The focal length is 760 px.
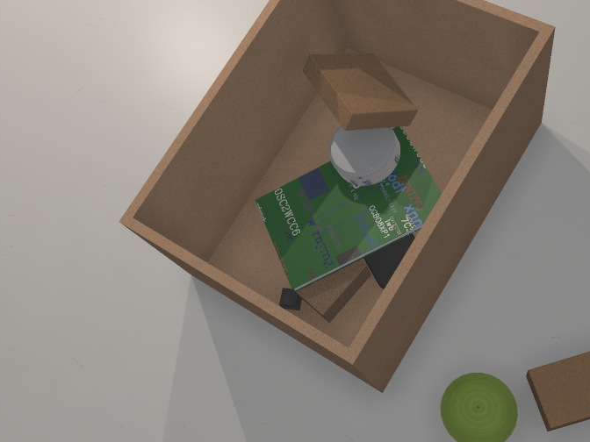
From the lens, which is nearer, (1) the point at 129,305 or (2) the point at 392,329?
(2) the point at 392,329

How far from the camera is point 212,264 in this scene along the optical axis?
1.02m

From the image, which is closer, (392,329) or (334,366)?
(392,329)

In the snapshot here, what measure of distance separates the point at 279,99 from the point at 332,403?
0.39 metres

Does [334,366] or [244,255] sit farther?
[244,255]

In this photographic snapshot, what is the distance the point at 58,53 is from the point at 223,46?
0.28 metres

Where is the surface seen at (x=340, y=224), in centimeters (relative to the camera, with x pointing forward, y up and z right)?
(93.9, -0.4, 5.6)

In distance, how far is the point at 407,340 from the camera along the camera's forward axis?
0.90 m

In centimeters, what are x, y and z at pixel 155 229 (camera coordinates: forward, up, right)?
(87.1, -1.0, -16.0)

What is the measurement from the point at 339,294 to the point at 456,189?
0.765 ft

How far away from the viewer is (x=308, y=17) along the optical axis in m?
0.94

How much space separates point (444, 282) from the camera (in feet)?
3.03

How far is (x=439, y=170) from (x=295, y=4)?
280 mm

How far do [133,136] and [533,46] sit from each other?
23.33 inches

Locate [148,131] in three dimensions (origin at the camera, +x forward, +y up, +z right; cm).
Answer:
(111.6, 13.1, -21.5)

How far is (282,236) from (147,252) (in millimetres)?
211

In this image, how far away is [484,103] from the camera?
3.261 feet

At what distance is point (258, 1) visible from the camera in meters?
1.15

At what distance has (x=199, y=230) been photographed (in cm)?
96.1

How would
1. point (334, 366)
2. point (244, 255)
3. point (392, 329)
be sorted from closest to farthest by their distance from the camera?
point (392, 329) → point (334, 366) → point (244, 255)

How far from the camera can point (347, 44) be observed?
1.07 meters

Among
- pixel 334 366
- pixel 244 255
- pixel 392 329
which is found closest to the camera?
pixel 392 329

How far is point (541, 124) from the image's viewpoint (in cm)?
97.9
